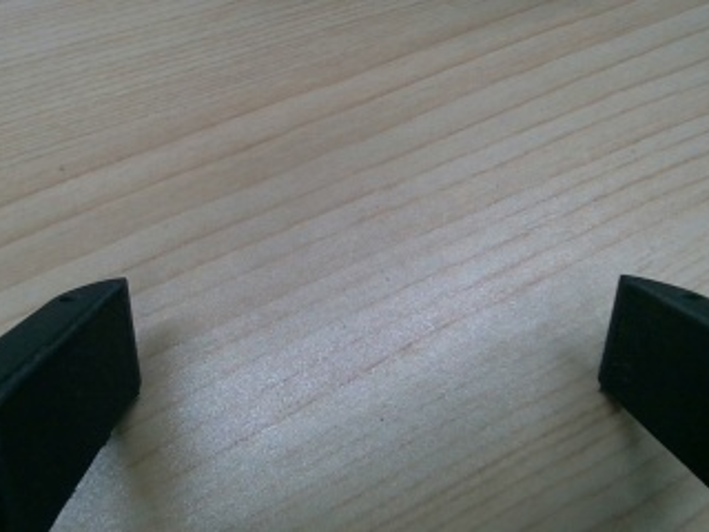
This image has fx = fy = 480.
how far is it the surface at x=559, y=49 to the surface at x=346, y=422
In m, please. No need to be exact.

~0.16 m

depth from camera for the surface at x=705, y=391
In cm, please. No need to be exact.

~8 cm

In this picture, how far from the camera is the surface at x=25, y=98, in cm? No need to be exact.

~17 cm

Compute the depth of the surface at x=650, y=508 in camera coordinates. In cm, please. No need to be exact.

~12 cm

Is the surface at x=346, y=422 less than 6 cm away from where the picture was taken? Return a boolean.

False

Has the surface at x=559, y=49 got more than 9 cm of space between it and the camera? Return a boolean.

True

